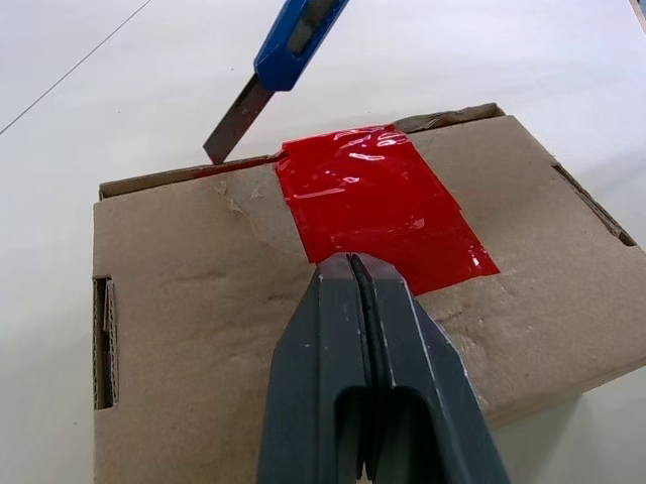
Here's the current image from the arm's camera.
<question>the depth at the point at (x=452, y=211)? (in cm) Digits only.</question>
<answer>12.0</answer>
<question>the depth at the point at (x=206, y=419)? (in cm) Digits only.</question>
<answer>8.4</answer>
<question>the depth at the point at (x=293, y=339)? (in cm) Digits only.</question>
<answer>6.5</answer>
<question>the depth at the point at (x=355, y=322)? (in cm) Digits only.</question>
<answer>6.6</answer>
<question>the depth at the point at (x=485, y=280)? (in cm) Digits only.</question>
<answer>10.8</answer>
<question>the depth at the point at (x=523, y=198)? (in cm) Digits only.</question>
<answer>12.5</answer>
